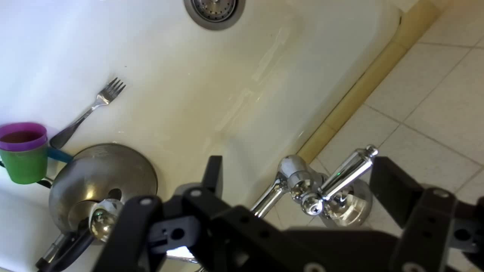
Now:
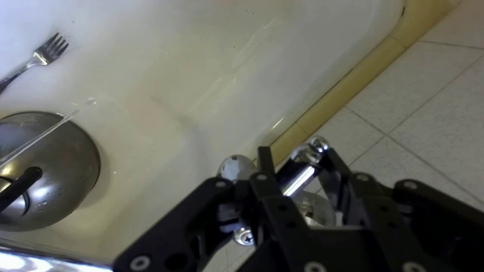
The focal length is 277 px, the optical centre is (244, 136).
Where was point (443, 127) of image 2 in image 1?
[444, 111]
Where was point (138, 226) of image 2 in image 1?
hidden
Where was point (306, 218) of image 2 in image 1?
[349, 195]
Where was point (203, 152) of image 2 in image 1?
[245, 158]
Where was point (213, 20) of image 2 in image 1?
[238, 46]
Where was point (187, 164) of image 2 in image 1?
[231, 170]
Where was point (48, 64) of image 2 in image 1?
[109, 103]
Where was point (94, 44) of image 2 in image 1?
[143, 82]
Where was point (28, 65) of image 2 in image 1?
[93, 107]
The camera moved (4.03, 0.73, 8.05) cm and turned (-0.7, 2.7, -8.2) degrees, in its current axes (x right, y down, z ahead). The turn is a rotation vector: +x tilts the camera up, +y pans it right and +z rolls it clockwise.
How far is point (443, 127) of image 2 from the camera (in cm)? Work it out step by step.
Match in image 1: (444, 111)
Lens distortion: small
Corrected for the turn = (444, 111) rotated by (0.7, -2.7, 8.2) degrees = (427, 135)
Parallax in x = 427 − 443 = -16 px
Pixels from centre = 427 − 244 = 183 px
Depth = (focal length × move right − pixels from centre × move ahead) / parallax = (277 × 4.03 − 183 × 8.05) / (-16) = (1116.31 − 1473.15) / (-16) = -356.84 / (-16) = 22.3 cm
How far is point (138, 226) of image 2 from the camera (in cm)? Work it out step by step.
Match in image 1: hidden, so can't triangulate
Depth by eye ≈ 50.9 cm
